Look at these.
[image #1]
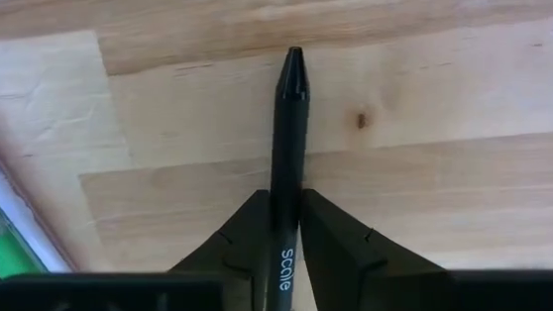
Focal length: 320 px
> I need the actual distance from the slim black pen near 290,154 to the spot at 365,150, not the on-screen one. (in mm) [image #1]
25
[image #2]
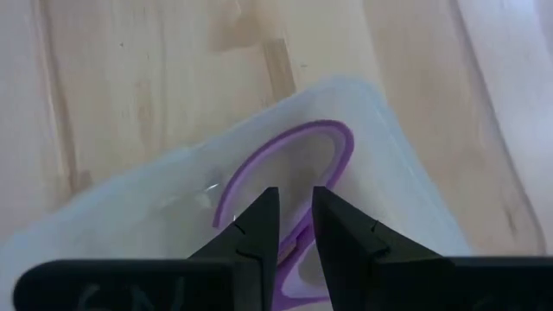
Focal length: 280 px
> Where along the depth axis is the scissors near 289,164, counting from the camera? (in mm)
136
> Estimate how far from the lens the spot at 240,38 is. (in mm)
146
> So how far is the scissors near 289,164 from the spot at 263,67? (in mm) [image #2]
51
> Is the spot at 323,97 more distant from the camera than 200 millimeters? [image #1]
nope
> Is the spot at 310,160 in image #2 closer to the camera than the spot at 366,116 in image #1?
nope
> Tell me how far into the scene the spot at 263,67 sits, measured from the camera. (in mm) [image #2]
144
